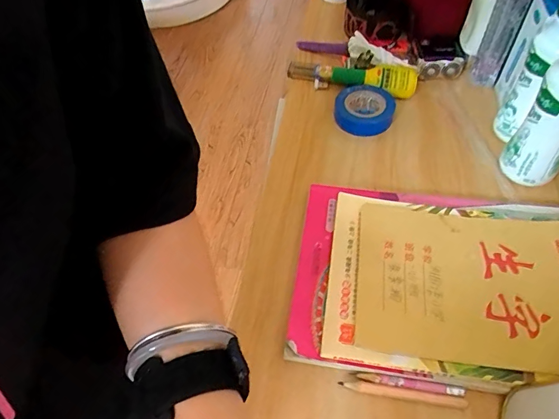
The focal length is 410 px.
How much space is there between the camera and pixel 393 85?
497 millimetres

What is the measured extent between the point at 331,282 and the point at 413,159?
0.187m

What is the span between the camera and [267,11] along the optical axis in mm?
2261

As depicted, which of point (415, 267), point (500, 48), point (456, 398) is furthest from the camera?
point (500, 48)

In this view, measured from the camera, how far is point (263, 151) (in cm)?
175.2

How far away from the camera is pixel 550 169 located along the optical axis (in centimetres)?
38.5

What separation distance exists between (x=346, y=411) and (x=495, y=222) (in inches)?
8.21

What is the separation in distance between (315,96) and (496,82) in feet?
0.764

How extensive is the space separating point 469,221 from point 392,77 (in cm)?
20.9

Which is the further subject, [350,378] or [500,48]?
[500,48]

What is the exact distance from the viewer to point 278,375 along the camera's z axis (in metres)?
0.319

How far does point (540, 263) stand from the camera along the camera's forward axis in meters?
0.340

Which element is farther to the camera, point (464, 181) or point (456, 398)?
point (464, 181)

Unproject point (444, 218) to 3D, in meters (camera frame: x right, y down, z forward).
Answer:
(0.148, 0.008, 0.372)

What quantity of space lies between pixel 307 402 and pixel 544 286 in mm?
207

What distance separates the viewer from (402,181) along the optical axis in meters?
0.429

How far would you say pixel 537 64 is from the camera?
1.287 feet

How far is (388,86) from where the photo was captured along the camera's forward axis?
50.1 centimetres

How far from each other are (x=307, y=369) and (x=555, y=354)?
17.8cm

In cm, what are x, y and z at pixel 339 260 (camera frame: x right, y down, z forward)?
(5.2, 4.4, 35.3)

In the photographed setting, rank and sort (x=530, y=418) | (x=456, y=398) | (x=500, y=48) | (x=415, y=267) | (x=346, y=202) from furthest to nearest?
1. (x=500, y=48)
2. (x=346, y=202)
3. (x=415, y=267)
4. (x=456, y=398)
5. (x=530, y=418)

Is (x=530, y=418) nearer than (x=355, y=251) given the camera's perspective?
Yes

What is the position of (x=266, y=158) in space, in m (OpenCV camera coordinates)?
(-0.057, -0.215, 1.749)
